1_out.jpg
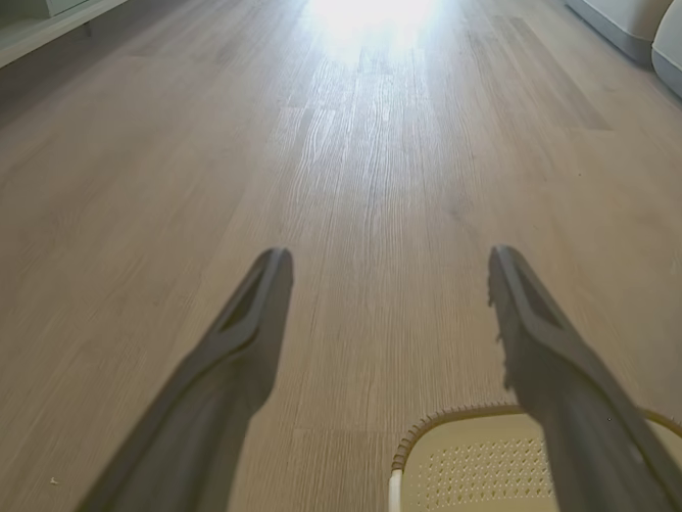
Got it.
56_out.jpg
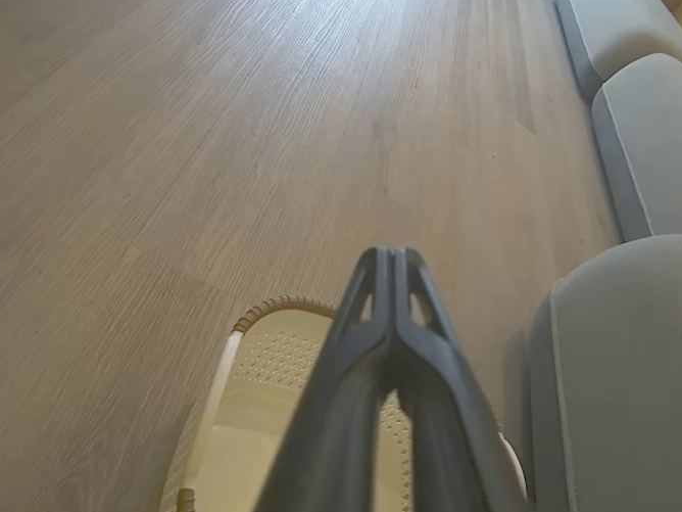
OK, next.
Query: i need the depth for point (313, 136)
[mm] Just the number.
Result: 789
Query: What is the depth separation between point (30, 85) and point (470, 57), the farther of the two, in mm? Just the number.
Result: 723
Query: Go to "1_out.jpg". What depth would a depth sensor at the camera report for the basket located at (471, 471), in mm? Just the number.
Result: 513
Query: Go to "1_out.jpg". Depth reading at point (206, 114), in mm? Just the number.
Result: 1225
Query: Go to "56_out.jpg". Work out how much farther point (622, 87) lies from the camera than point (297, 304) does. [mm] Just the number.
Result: 993
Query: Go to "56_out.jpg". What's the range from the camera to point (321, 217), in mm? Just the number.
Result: 717
